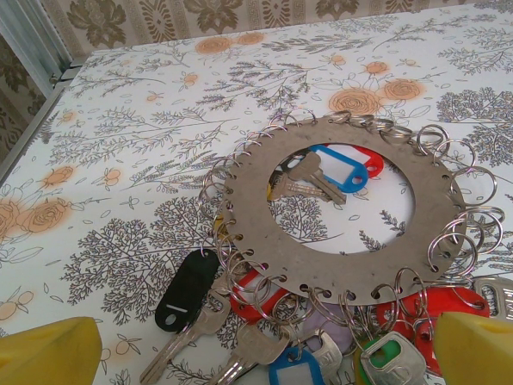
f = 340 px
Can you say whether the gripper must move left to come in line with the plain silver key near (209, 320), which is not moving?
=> yes
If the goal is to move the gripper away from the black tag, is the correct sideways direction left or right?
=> right
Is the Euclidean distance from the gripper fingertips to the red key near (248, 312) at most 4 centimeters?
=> no
